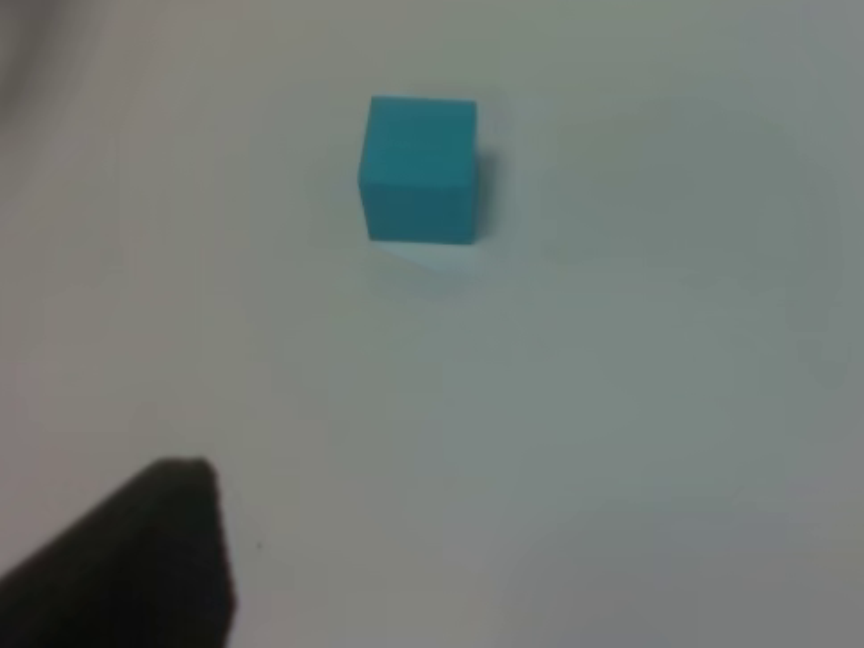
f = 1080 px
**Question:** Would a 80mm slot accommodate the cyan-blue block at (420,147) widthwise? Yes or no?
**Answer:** Yes

